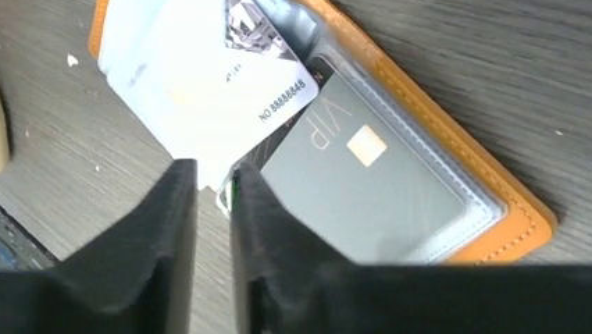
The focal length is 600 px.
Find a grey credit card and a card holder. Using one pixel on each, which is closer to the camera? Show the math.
Grey credit card: at (349, 180), depth ~ 16.8 cm
Card holder: at (517, 235), depth ~ 14.2 cm
Comparison: 14.2 < 16.8
Closer to the camera: card holder
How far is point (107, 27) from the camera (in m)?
0.227
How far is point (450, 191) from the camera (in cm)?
14.6
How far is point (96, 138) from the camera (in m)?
0.301
